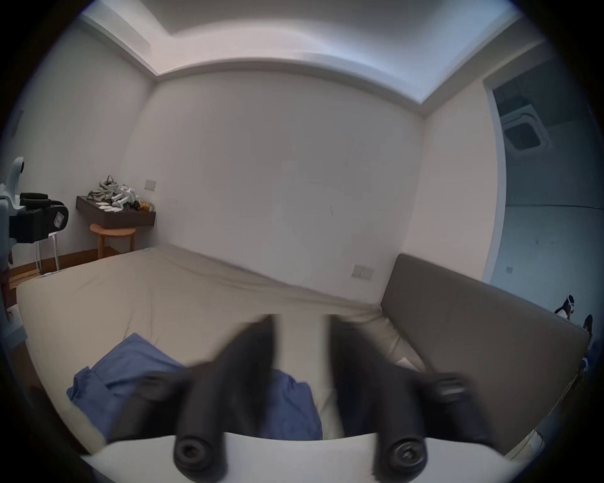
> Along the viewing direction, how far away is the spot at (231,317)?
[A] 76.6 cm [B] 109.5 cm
A
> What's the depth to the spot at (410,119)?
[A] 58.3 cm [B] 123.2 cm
B
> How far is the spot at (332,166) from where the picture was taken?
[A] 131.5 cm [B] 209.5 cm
A
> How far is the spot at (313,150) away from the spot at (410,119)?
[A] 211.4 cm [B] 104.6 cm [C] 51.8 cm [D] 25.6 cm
B
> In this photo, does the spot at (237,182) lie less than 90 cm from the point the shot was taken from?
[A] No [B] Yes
A
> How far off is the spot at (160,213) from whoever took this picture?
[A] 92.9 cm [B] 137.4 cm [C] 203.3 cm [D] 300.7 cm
B
